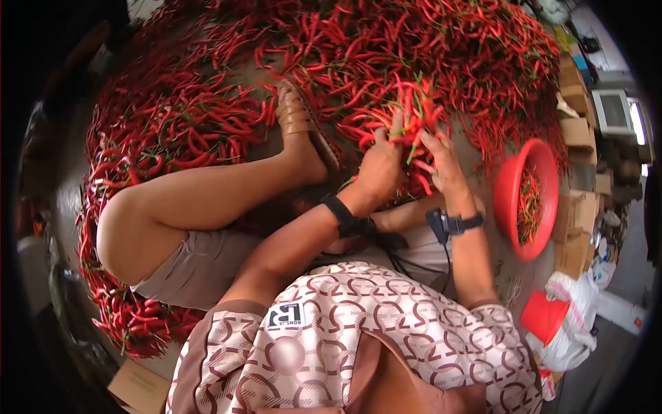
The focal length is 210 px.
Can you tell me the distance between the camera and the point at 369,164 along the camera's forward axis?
347 mm

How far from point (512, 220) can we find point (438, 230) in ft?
1.199

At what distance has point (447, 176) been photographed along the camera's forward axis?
307 mm

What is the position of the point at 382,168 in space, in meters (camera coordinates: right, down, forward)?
(0.068, -0.071, 0.324)

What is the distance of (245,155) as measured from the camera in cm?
43.0

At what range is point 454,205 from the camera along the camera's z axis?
32.4 cm

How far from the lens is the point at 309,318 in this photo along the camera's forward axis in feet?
0.591

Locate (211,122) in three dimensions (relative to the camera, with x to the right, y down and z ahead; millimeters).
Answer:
(-272, -194, 363)

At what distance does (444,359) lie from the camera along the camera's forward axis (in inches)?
5.69

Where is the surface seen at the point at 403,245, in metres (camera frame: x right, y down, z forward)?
(0.139, 0.069, 0.436)

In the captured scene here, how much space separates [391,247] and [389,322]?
0.830ft

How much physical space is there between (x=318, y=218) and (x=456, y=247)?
249 mm

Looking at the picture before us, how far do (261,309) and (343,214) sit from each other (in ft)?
0.578

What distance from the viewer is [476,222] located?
0.317 m

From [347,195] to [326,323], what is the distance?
19.6 cm

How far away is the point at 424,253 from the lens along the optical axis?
44.1 centimetres

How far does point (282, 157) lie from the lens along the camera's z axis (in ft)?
1.235

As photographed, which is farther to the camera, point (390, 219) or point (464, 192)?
point (390, 219)

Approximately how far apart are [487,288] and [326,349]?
292mm
